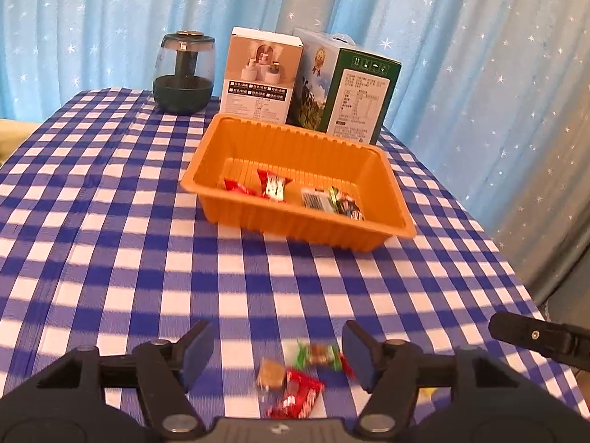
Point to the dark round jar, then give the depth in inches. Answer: [185, 75], 23.3 in
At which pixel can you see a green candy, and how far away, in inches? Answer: [318, 354], 11.2 in
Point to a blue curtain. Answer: [108, 14]
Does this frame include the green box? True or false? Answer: true
